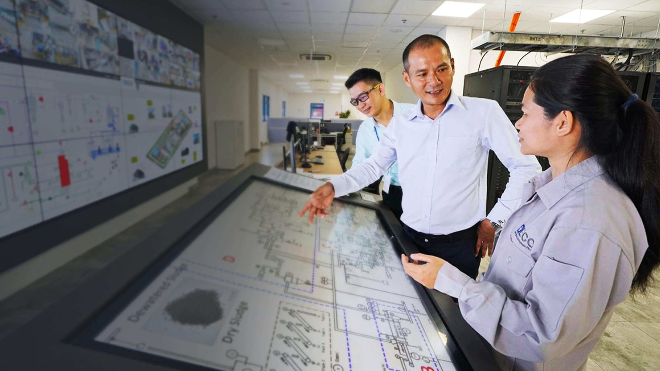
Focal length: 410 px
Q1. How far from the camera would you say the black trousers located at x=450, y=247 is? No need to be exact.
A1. About 1.6 m

